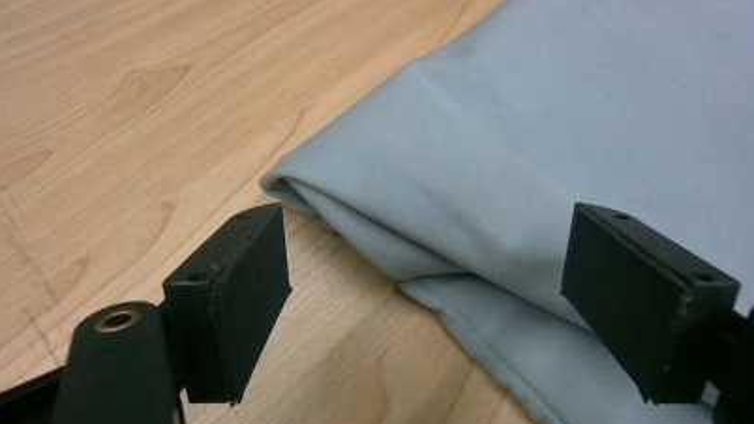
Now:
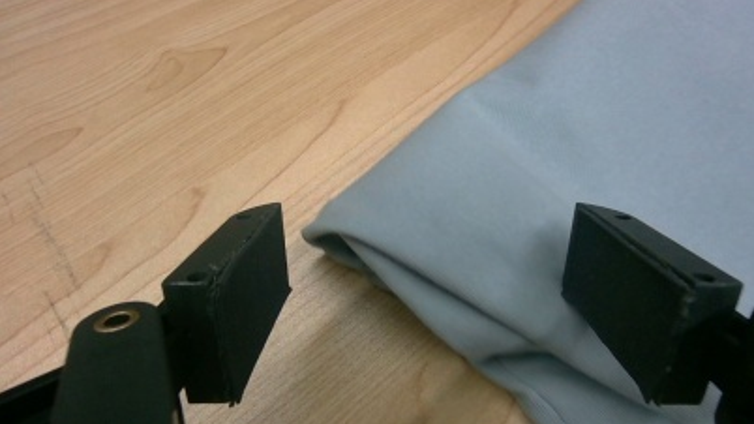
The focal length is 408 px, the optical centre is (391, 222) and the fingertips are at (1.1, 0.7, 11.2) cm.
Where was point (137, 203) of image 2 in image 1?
[110, 219]
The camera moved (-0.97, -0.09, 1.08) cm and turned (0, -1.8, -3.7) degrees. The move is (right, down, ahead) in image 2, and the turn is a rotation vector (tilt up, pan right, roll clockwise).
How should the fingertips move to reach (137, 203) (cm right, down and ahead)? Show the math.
Match in image 1: (110, 219)
Lens distortion: small
Corrected for the turn = (110, 219) rotated by (0, 1.8, 3.7) degrees = (129, 202)
Parallax in x = 129 − 137 = -8 px, too small to triangulate
Estimated depth ≈ 14.0 cm
Right of the camera = (x − centre x) × depth ÷ focal length = (137 − 391) × 14.0 ÷ 408 = -8.7 cm
Down from the camera = (y − centre y) × depth ÷ focal length = (203 − 222) × 14.0 ÷ 408 = -0.7 cm
From the fingertips = (right, down, depth) − fingertips = (-8.7, -0.7, 14.0) − (1.1, 0.7, 11.2) = (-9.8, -1.4, 2.8) cm
If I closed now, would that point be between the fingertips? no
